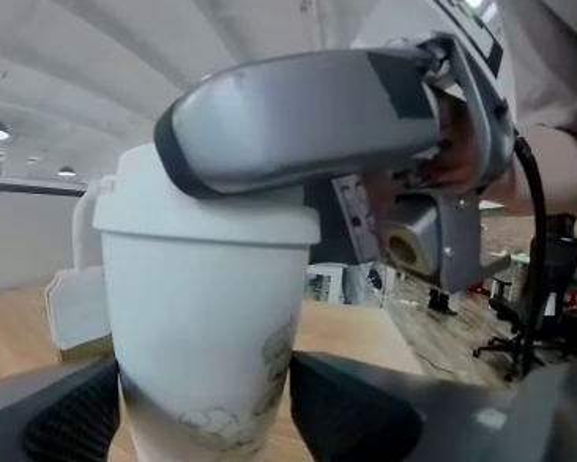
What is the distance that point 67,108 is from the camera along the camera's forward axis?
3573 mm

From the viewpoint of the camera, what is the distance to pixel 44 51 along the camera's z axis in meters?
2.01

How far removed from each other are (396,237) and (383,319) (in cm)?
41.8

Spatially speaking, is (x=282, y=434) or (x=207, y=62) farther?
(x=207, y=62)

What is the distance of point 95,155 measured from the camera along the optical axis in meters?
5.31

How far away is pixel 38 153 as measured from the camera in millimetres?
3955

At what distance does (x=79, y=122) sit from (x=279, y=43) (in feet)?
17.41

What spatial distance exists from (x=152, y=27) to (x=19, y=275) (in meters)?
4.10

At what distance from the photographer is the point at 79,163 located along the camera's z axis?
16.633ft

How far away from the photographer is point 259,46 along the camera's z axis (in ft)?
11.02

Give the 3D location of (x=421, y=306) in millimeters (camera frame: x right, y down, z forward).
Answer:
(1850, 980, 3184)

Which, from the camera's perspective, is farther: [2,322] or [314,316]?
[314,316]

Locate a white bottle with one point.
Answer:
(201, 366)

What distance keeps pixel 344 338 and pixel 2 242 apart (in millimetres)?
755

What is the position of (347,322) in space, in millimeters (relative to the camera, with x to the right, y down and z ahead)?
(117, 169, 447)

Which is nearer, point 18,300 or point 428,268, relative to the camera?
point 428,268

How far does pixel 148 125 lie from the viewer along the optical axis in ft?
18.27

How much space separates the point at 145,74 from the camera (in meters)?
3.58
